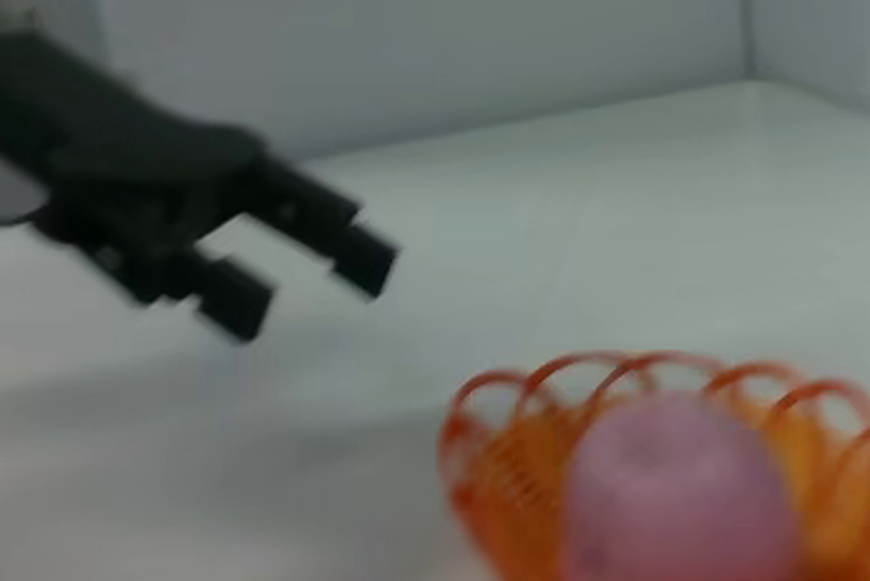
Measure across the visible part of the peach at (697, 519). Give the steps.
Physical span ≈ 5.8 cm
Endpoints: (561, 519), (800, 519)
Span in the image = 800 - 561 = 239 px
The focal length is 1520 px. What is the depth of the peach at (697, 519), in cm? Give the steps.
Depth = focal length * physical span / span in the image = 1520 * 5.8 / 239 = 36.9 cm
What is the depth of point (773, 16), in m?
0.966
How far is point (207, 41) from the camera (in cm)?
86.9
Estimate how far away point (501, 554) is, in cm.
38.5
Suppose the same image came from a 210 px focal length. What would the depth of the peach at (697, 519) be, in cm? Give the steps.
Depth = focal length * physical span / span in the image = 210 * 5.8 / 239 = 5.1 cm
